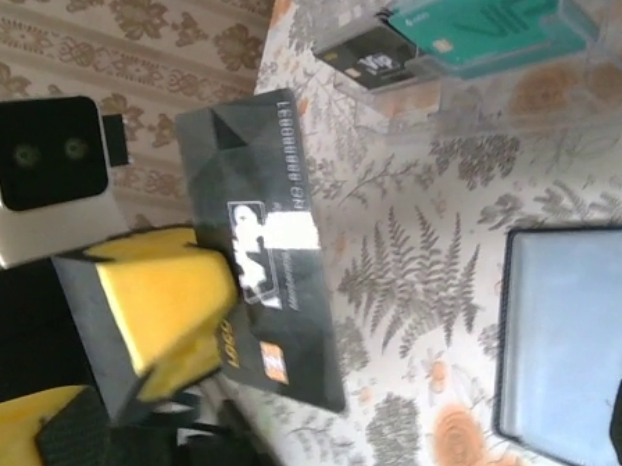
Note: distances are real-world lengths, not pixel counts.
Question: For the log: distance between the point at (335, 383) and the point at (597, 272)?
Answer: approximately 5.5 inches

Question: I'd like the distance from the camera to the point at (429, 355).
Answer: approximately 12.8 inches

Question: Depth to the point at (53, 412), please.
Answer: approximately 3.3 inches

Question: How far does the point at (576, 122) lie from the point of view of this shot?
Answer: approximately 9.9 inches

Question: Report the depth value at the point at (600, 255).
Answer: approximately 8.7 inches

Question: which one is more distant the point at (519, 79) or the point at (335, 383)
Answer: the point at (519, 79)

